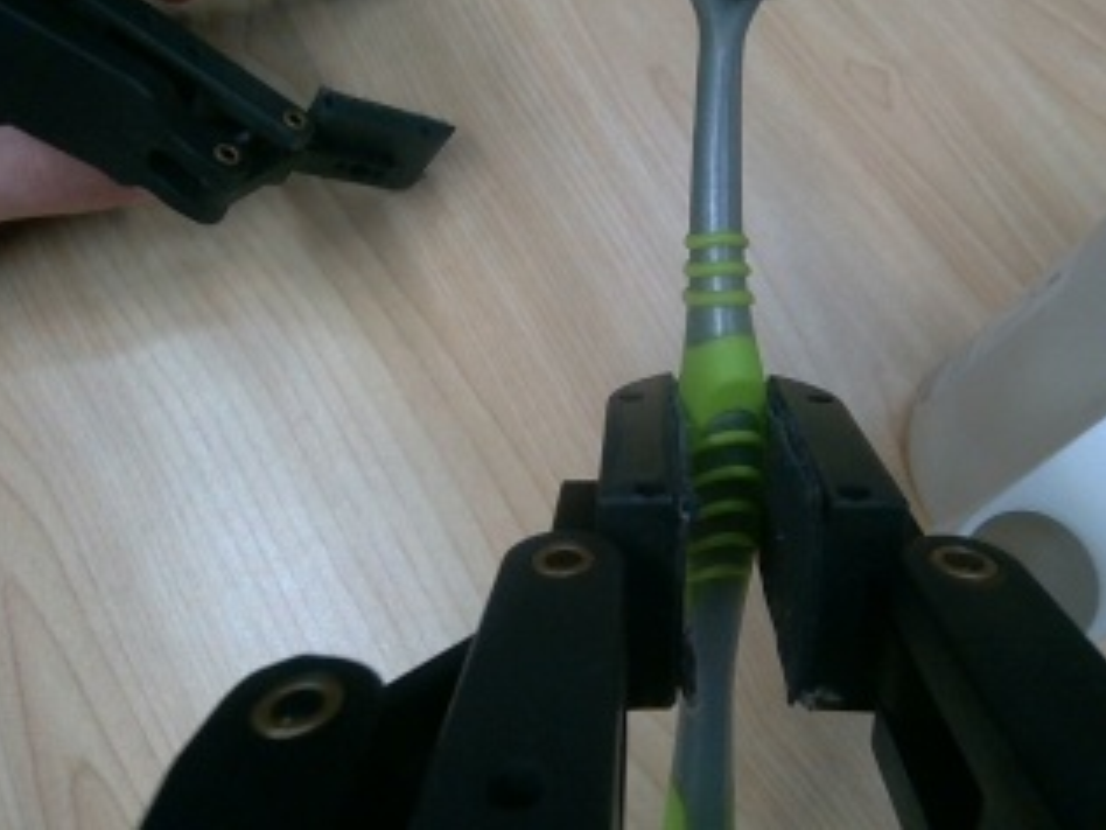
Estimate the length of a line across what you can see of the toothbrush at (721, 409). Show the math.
Physical size: about 1.1 cm
Edge pixels: (685, 408), (766, 411)
Apparent size = sqrt((766 - 685)^2 + (411 - 408)^2) = 81 px
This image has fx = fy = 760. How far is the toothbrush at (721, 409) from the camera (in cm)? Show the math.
Distance from the camera = focal length * physical size / apparent size = 760 * 1.1 / 81 = 10.3 cm
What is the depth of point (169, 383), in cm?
20.8
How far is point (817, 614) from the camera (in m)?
0.078
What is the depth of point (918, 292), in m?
0.223
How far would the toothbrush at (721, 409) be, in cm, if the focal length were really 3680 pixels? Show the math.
Distance from the camera = focal length * physical size / apparent size = 3680 * 1.1 / 81 = 50.0 cm
